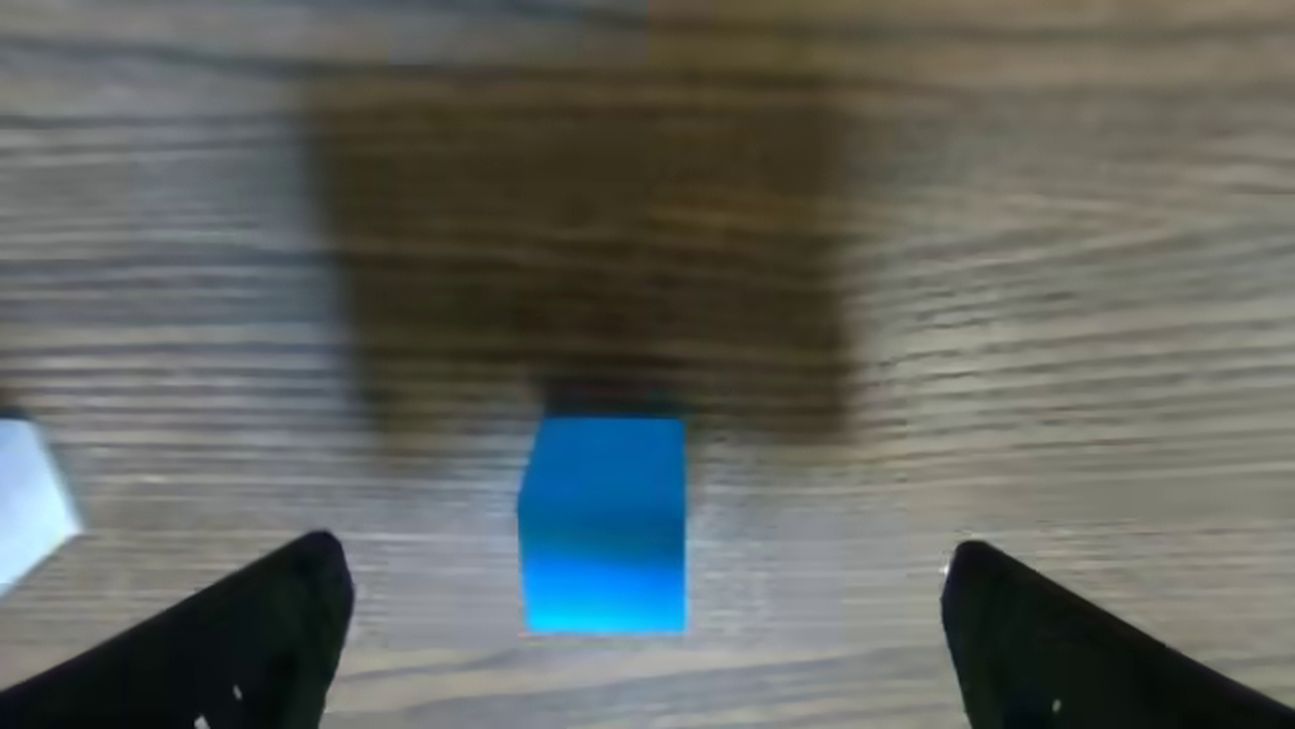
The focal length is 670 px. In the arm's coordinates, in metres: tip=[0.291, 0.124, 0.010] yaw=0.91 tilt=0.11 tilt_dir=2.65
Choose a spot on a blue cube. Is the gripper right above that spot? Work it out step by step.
Blue cube: pixel (603, 525)
Spot straight below the gripper: (646, 563)
Offset right in the picture ~ -0.006 m
Offset up in the picture ~ 0.006 m
Picture right, in the arm's axes = (cos(yaw), sin(yaw)) = (cos(0.91), sin(0.91)) = (0.614, 0.790)
Picture up, in the arm's axes = (-sin(yaw), cos(yaw)) = (-0.790, 0.614)
Move = offset right * picture right + offset up * picture up = -0.006 * (0.614, 0.790) + 0.006 * (-0.790, 0.614) = (-0.008, -0.001) m
Target = tip + move = (0.291, 0.124) + (-0.008, -0.001) = (0.283, 0.123) m
Length of the move = sqrt((-0.008)**2 + (-0.001)**2) = 0.008 m
Lined up (within 0.02 m)? 0.008 < 0.02, so yes
